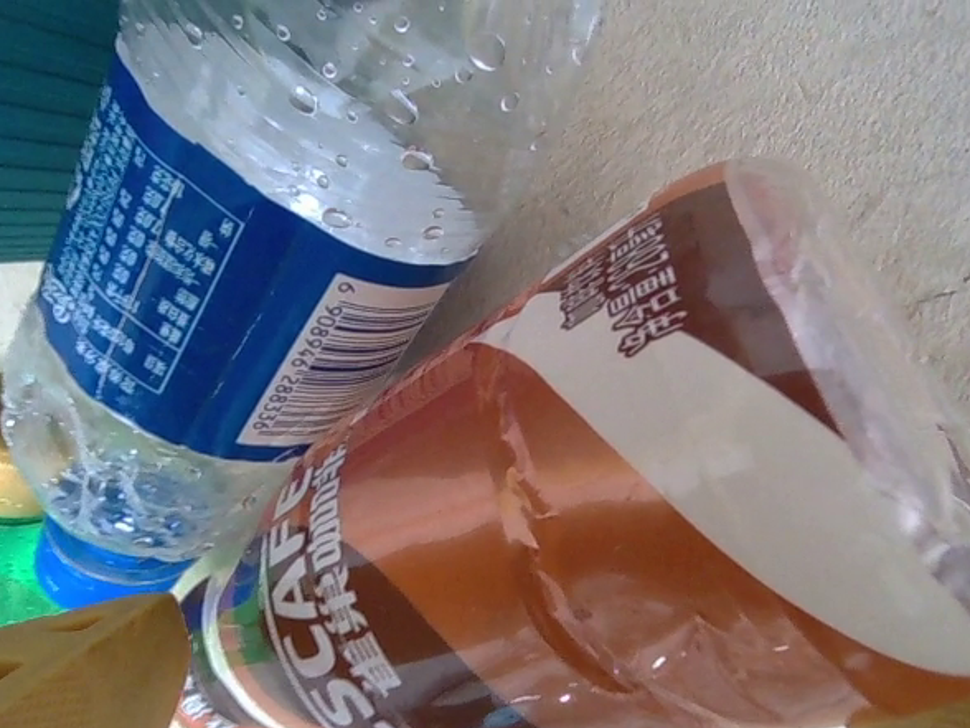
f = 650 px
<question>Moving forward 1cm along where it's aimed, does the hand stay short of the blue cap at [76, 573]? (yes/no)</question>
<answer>Yes</answer>
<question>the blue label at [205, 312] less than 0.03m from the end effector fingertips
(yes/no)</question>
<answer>No</answer>
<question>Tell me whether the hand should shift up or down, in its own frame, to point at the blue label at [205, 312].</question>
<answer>up</answer>
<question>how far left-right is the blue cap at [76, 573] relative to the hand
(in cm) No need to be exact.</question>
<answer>left: 9</answer>
